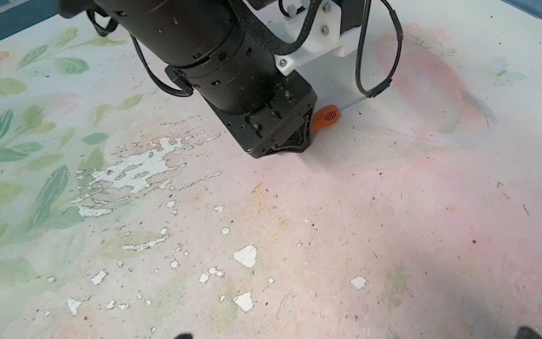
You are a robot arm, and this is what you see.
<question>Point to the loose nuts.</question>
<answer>No loose nuts in this image</answer>
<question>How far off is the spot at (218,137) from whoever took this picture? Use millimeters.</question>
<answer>371 mm</answer>
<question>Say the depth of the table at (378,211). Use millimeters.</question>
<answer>283 mm</answer>
